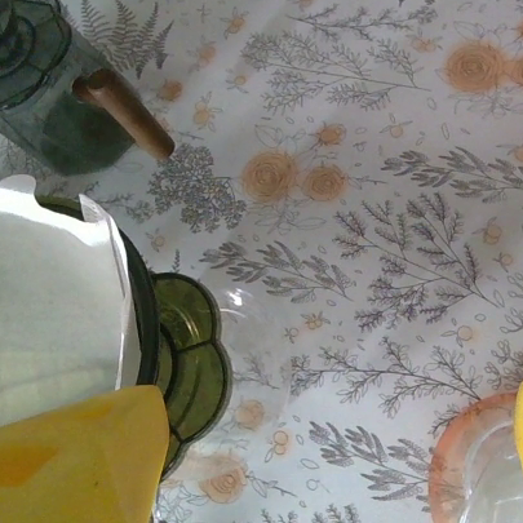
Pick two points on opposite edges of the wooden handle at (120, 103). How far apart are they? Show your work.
True size ≈ 7.7 cm
Edges: (86, 76), (173, 146)
Size in pixels = sqrt((173 - 86)^2 + (146 - 76)^2) = 112 px
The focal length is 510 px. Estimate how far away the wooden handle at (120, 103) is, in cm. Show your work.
Distance = focal length * true size / size in pixels = 510 * 7.7 / 112 = 35.1 cm
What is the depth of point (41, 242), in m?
0.163
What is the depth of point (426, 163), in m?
0.355
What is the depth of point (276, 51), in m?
0.405
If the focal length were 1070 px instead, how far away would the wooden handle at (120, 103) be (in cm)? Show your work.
Distance = focal length * true size / size in pixels = 1070 * 7.7 / 112 = 73.6 cm
